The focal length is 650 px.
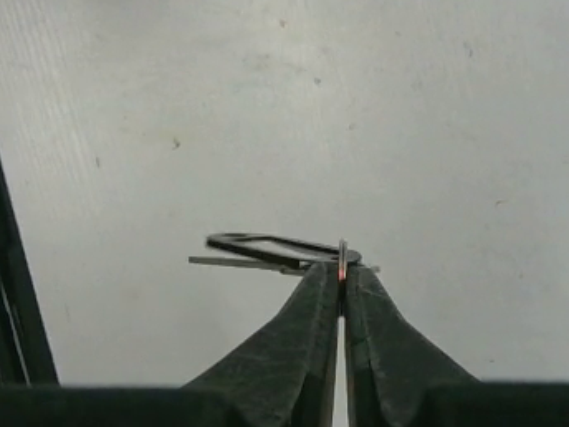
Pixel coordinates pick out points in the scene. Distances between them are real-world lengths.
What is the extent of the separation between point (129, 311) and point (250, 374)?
36.2cm

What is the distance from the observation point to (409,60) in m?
0.437

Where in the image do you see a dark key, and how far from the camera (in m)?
(262, 247), 0.436 m

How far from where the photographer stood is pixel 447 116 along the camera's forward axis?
440 millimetres

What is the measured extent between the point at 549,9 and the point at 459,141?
0.117 meters

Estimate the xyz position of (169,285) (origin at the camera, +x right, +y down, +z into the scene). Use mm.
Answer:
(-73, 46, 433)

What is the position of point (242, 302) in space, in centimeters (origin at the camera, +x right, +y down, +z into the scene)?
(-2.7, 5.8, 43.6)

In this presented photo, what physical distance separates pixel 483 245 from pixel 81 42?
11.73 inches

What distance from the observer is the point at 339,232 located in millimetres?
438

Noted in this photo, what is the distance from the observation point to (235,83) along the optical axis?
1.413 feet

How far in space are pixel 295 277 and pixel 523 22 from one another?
23.9cm

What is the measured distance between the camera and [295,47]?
43.2 cm

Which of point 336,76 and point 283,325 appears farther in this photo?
point 336,76

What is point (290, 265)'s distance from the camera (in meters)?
0.437

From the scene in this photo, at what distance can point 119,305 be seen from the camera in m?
0.432

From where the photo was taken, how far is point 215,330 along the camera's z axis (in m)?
0.436
